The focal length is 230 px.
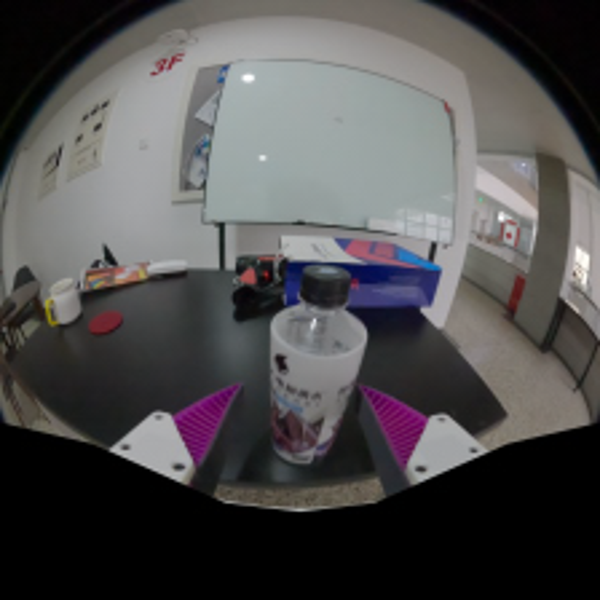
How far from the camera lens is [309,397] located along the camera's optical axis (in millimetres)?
146

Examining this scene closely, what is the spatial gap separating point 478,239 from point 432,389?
181.98 inches

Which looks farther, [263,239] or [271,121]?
[263,239]

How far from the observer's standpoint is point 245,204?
2.904 ft

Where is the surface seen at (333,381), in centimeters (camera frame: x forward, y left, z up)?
(14.2, -2.1, -5.2)

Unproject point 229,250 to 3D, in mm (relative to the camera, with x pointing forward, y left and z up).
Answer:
(1390, 443, 304)

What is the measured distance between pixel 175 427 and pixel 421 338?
1.508ft

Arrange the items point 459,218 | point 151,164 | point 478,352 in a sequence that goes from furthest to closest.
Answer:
point 478,352
point 459,218
point 151,164

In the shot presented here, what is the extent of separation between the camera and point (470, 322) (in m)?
2.36

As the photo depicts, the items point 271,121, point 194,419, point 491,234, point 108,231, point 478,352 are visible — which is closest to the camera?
point 194,419

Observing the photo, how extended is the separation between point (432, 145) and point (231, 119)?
972mm

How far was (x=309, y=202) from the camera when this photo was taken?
2.972 feet

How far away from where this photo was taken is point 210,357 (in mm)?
335

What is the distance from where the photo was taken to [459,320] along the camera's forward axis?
2408 mm

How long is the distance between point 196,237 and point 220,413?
143.5cm

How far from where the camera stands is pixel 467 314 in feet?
8.41

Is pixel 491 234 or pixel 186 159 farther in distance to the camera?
pixel 491 234

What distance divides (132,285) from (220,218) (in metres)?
0.48

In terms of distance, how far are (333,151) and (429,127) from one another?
60.1 cm

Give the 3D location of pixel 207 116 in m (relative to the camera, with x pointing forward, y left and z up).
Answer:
(0.986, 0.557, 1.097)

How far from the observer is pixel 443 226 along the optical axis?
3.238 feet

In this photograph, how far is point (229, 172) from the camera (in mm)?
834

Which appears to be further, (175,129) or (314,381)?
(175,129)
